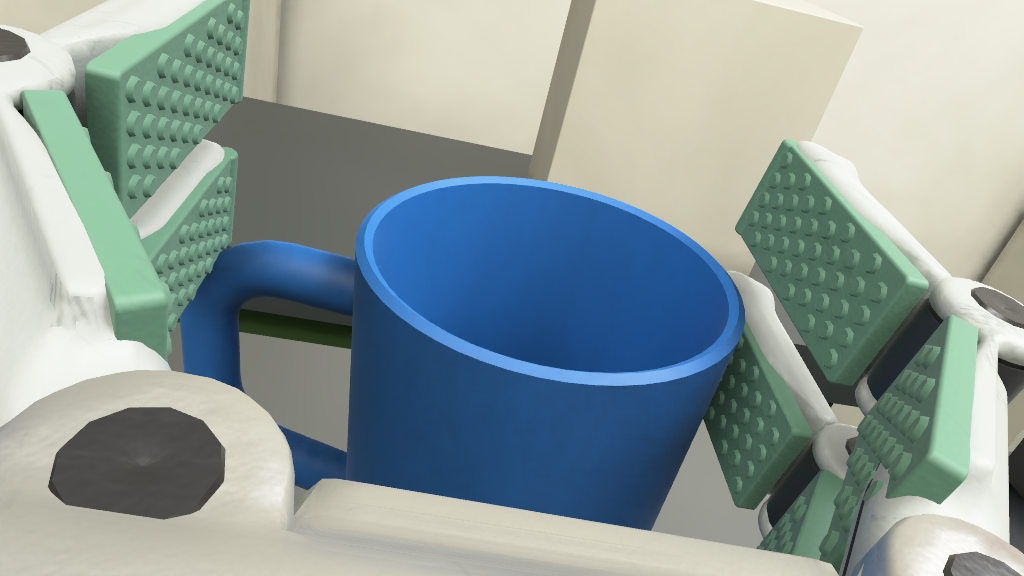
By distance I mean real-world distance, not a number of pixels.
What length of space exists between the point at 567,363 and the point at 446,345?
7.9 centimetres

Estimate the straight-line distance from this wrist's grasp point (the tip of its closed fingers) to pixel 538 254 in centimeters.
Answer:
3.6

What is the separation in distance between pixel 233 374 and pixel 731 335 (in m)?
0.101

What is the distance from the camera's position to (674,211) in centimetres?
94.1

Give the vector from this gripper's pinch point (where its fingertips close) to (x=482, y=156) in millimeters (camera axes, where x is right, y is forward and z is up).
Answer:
(-47, 1041, 205)

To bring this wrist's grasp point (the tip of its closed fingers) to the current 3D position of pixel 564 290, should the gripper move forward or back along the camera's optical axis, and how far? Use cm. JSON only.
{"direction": "forward", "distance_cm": 3.7}

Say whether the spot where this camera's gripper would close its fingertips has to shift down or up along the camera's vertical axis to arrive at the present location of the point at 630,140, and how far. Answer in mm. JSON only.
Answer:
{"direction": "up", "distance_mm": 173}

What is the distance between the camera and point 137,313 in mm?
49

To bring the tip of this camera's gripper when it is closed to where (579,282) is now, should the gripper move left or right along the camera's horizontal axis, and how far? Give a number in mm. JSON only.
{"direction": "right", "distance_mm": 18}

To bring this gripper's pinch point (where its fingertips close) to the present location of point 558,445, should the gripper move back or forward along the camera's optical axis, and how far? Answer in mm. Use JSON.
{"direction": "back", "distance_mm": 25}

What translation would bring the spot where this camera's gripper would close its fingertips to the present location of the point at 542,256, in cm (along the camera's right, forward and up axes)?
(1.0, 3.4, -0.7)

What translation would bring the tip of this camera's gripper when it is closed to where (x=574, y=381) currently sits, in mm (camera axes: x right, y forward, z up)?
(11, -31, -28)

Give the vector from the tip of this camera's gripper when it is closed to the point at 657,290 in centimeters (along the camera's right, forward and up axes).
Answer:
(3.4, 2.2, -1.5)

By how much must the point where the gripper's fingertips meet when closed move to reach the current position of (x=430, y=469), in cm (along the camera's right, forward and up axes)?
(-1.0, -1.6, -4.4)

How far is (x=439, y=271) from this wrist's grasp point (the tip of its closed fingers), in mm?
33

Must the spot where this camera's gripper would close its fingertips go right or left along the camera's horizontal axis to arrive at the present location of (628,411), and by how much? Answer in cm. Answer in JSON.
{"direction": "right", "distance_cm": 2.0}

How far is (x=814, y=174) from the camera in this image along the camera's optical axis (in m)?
0.118

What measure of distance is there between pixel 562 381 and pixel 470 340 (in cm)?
7.7

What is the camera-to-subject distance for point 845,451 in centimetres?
10.7

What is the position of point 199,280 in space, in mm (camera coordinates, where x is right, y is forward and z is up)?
(-56, 124, 1)
